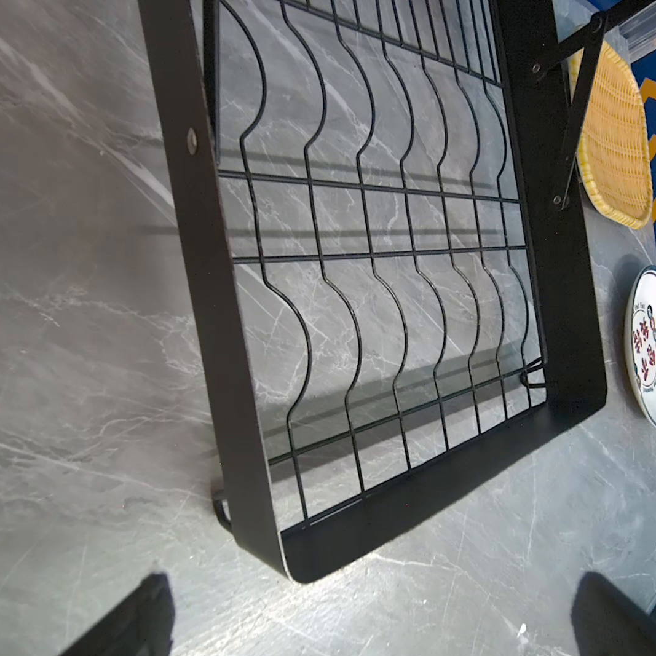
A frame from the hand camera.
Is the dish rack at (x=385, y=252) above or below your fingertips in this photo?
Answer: Above.
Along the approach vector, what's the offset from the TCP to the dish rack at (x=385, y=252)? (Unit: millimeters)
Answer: 211 mm.
